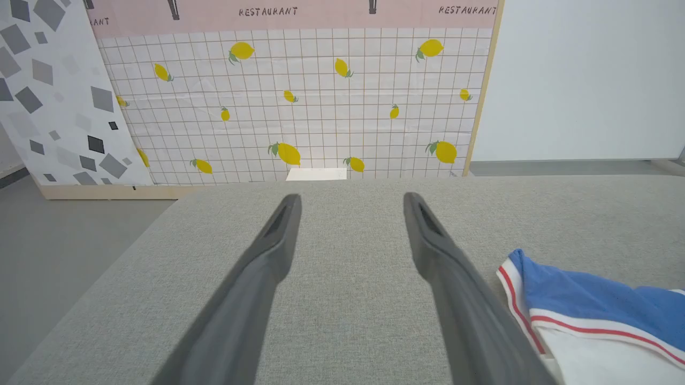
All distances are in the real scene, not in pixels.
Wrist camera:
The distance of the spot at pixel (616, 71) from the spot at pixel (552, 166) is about 39.0cm.
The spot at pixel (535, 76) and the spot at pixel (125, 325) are 120.9cm apart.
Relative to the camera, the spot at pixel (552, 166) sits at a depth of 106.1cm.
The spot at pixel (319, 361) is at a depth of 20.6cm.
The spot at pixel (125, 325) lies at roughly 24.4cm from the camera.
